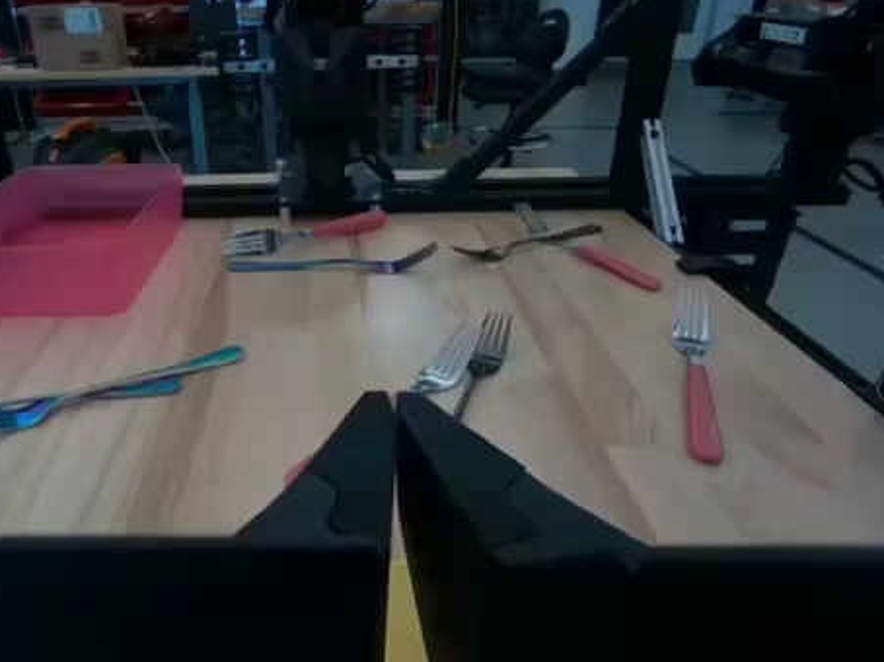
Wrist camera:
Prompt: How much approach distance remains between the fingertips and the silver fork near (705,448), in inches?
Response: 9.1in

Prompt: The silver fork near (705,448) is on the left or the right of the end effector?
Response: right

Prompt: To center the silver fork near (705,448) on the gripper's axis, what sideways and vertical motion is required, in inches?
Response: 8.0in to the right / 5.8in down

